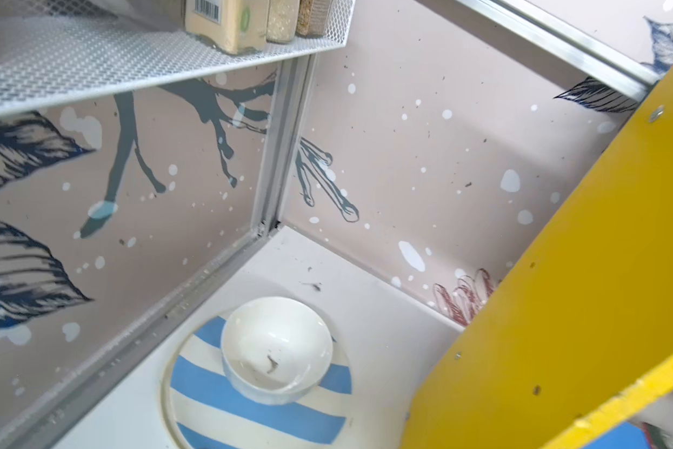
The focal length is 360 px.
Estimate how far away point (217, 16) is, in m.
0.237
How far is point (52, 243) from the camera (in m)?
0.326
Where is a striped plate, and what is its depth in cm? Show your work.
Location: (261, 441)
Endpoints: (163, 382), (345, 421)
Size in pixels = √((345 − 163)² + (421 − 382)²) = 186 px
Real size ≈ 20.0 cm
Distance from the camera = focal length × real size ÷ size in pixels = 360 × 20.0 ÷ 186 = 38.7 cm
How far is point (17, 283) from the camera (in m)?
0.315
